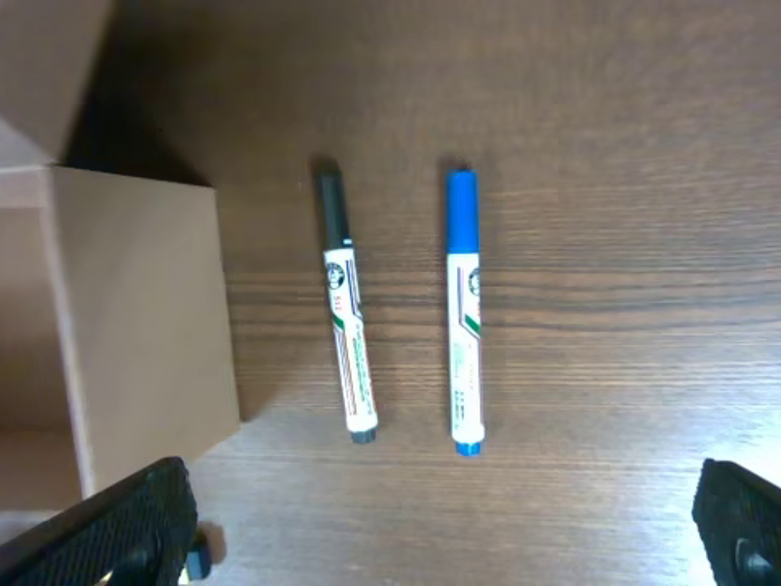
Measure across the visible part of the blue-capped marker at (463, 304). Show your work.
Real size ≈ 14.0 cm
Edge pixels: (460, 168), (468, 454)
Size in the image = sqrt((468 - 460)^2 + (454 - 168)^2) = 286 px
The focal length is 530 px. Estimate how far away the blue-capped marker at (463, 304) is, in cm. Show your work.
Distance from the camera = focal length * real size / size in the image = 530 * 14.0 / 286 = 25.9 cm
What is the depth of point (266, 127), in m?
0.276
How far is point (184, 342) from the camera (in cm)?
25.4
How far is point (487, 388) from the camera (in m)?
0.272
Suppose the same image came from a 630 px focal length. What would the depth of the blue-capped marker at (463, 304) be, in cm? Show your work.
Distance from the camera = focal length * real size / size in the image = 630 * 14.0 / 286 = 30.8 cm
